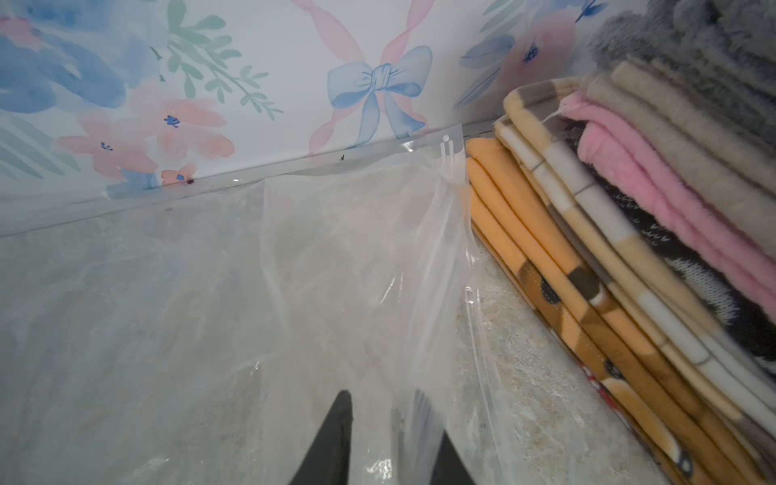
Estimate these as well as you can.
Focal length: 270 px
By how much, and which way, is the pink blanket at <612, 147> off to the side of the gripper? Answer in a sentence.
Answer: The lateral move that lines the hand up with the pink blanket at <612, 147> is 20.1 cm to the right.
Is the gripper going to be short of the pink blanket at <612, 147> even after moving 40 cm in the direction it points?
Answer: no
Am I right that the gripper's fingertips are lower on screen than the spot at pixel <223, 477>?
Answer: No.
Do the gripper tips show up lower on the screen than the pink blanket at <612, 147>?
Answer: Yes.
